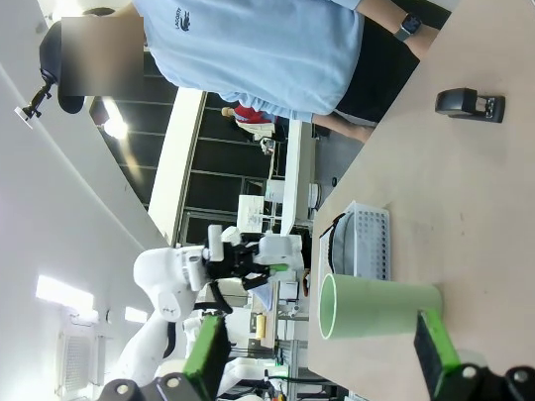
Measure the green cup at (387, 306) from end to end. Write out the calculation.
True size ≈ 17.1 cm
Opposite edges: (319, 306), (441, 306)
Size in pixels = 441 - 319 = 122 px
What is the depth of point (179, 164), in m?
5.486
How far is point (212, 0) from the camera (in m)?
0.621
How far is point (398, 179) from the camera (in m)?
0.655
